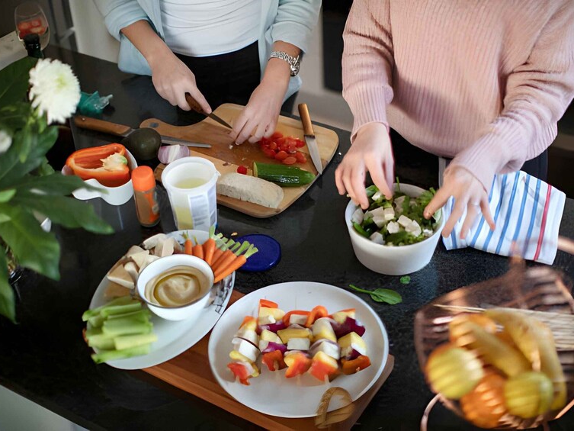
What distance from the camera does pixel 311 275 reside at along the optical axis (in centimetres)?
119

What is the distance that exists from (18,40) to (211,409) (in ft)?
5.80

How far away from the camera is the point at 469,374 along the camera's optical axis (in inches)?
27.8

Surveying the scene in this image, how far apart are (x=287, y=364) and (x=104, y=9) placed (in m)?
1.28

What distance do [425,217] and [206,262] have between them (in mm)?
436

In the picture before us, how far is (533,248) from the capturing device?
120cm

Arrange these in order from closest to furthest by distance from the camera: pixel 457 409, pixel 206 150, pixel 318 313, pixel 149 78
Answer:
pixel 457 409 < pixel 318 313 < pixel 206 150 < pixel 149 78

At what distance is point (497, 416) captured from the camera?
2.29 ft

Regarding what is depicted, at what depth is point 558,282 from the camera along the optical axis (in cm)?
110

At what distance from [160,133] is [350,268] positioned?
68 cm

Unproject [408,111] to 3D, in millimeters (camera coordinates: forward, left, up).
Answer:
(1411, -292, 250)

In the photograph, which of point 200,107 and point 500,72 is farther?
point 200,107

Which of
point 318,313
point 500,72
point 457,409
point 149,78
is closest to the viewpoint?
point 457,409

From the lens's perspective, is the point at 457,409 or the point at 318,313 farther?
the point at 318,313

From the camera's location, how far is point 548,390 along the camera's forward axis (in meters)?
0.64

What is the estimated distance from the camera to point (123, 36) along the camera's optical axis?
1761 mm

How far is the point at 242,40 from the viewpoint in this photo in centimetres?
183

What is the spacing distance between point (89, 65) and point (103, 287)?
1.01 metres

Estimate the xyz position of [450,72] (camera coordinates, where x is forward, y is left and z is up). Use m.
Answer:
(1.27, -0.35, 0.31)

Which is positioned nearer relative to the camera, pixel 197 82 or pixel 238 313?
pixel 238 313

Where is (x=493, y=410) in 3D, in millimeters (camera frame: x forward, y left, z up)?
(692, -244, -230)

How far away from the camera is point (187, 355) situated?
1.03 meters

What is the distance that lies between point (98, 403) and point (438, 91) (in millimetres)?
950
